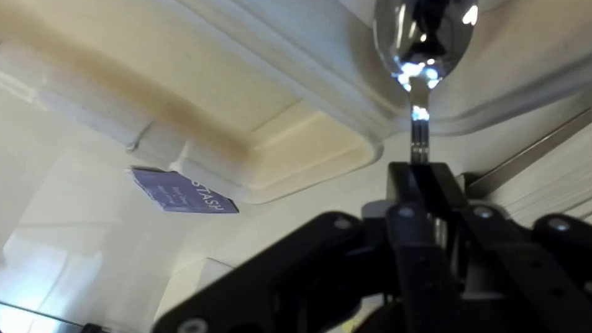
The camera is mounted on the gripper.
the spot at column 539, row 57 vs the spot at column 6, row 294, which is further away the spot at column 6, row 294
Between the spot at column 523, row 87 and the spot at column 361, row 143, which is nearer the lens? the spot at column 523, row 87
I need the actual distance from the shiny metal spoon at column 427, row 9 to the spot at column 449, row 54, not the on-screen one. roughly 0.8 inches
